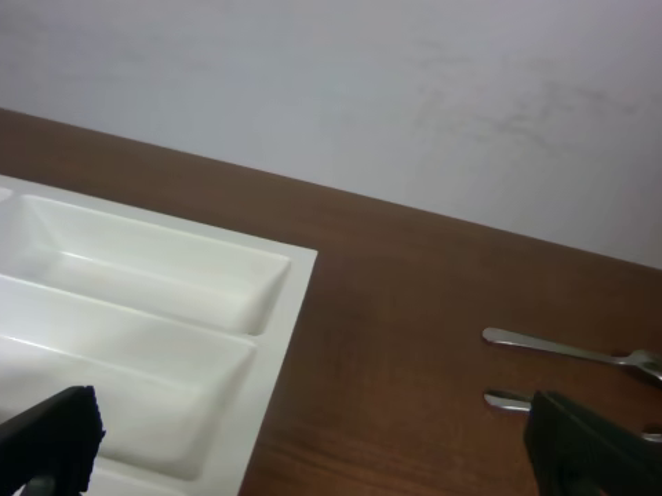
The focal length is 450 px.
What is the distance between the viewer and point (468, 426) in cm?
31.7

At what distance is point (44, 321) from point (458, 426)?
295mm

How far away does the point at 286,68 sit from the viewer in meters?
0.560

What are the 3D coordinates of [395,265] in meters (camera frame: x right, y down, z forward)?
(0.068, 0.018, 0.484)

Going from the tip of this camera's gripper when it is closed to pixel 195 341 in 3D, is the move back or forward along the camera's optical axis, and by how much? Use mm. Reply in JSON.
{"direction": "forward", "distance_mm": 188}

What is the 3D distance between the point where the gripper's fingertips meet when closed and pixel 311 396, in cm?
22.9

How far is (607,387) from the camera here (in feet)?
1.254

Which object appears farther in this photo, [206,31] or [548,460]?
[206,31]

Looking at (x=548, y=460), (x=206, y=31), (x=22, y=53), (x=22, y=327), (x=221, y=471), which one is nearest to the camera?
(x=548, y=460)

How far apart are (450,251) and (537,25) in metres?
0.265

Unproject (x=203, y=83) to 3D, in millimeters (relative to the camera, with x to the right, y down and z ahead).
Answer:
(-170, -219, 585)

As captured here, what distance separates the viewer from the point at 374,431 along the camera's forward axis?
29.8cm

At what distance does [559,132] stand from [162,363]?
50.7 cm

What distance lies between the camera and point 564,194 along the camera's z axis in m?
0.577

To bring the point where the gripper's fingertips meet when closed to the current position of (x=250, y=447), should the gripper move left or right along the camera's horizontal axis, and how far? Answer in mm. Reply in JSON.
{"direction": "left", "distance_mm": 35}

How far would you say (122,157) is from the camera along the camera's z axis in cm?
58.1

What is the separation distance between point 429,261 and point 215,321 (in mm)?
253

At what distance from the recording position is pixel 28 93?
2.079 ft

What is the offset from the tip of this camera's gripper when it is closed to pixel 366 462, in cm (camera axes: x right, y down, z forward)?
(2.6, 9.8, 18.3)

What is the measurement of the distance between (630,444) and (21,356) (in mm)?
339

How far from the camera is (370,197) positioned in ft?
2.041

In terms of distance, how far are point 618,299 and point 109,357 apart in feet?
1.705

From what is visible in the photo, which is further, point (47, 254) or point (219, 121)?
point (219, 121)

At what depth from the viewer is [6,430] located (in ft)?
0.225

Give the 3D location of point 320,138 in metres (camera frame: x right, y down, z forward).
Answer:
(-0.014, -0.146, 0.595)

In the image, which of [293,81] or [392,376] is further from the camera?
[293,81]

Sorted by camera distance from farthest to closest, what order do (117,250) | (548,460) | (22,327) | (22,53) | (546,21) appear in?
(22,53)
(546,21)
(117,250)
(22,327)
(548,460)
